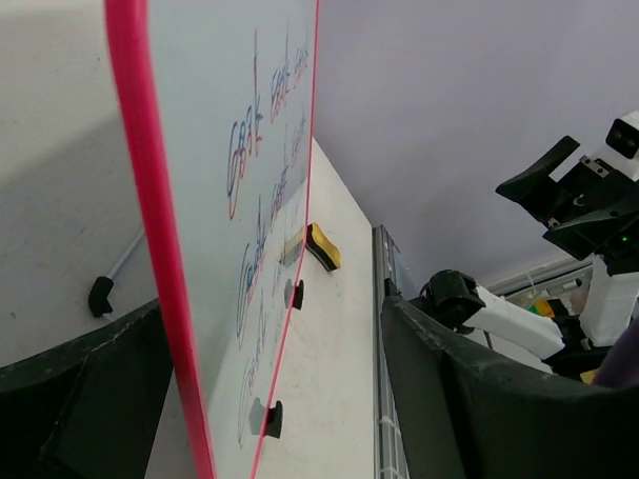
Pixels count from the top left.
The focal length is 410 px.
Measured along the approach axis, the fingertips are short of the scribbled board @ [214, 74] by 0.03 meters.
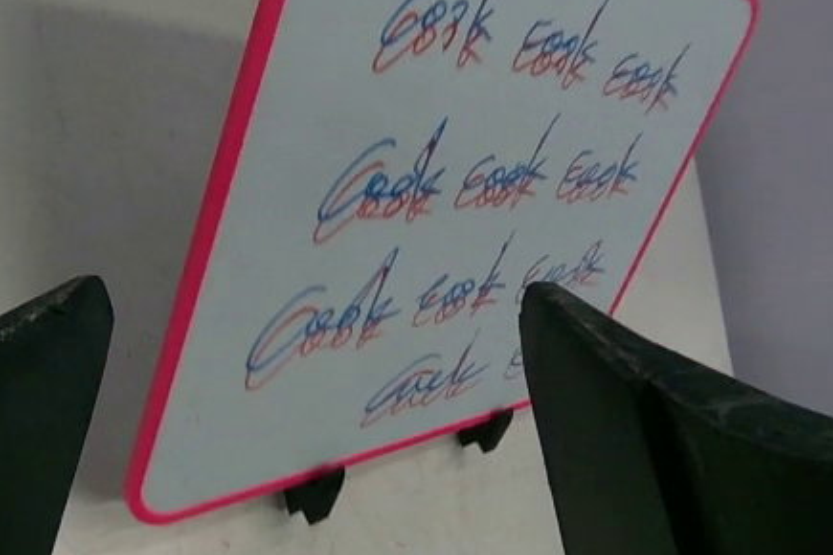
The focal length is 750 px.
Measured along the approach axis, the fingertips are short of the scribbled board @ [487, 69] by 0.15 meters.
